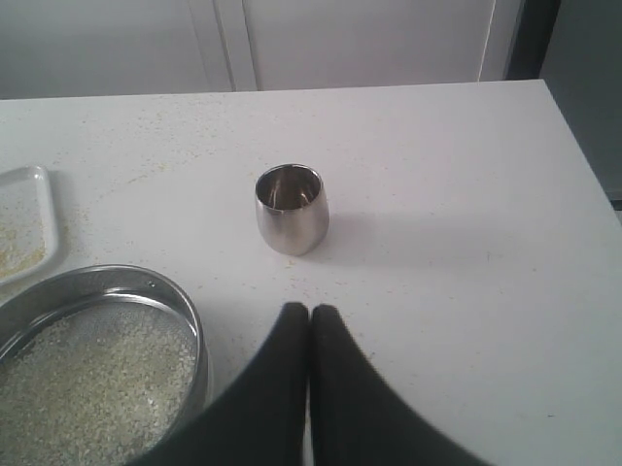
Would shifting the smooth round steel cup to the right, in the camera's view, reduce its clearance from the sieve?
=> No
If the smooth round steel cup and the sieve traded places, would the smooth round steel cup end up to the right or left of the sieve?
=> Left
